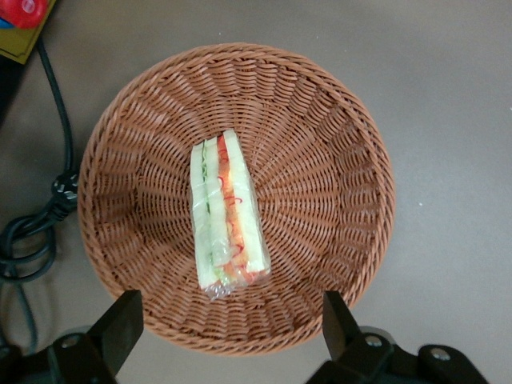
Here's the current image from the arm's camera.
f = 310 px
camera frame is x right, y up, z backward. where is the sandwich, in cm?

(-2.6, -1.6, -24.1)

